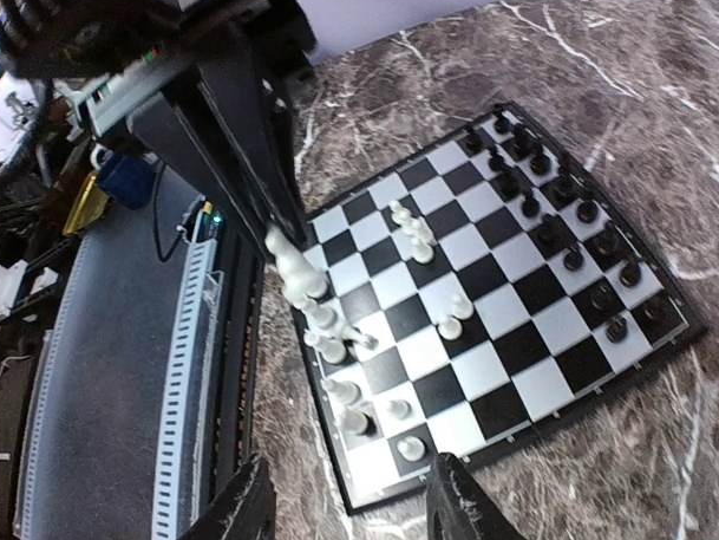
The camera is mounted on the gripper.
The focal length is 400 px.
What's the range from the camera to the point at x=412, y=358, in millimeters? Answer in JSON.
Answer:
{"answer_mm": 289}
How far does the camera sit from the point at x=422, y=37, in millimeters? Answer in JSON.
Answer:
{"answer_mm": 511}
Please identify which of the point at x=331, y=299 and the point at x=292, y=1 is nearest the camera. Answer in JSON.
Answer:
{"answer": "point at x=292, y=1"}
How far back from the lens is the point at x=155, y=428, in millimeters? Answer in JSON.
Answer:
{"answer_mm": 379}
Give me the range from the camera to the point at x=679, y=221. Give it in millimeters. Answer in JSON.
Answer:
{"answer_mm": 255}
